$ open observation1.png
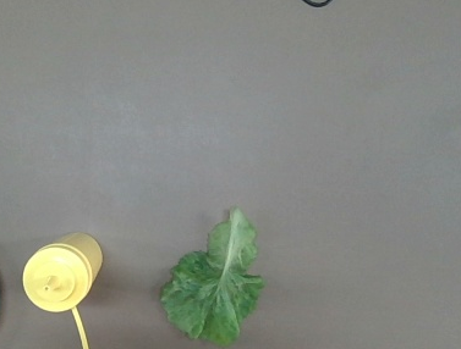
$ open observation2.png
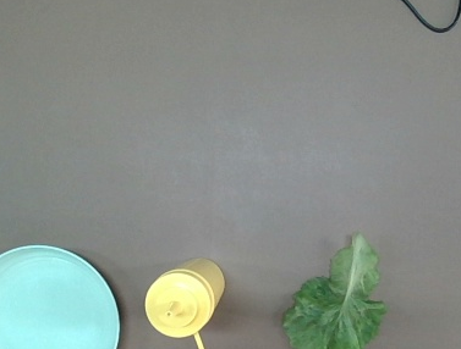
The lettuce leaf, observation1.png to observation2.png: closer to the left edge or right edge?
right edge

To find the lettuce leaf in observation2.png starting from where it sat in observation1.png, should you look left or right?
right

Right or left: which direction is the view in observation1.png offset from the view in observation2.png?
right

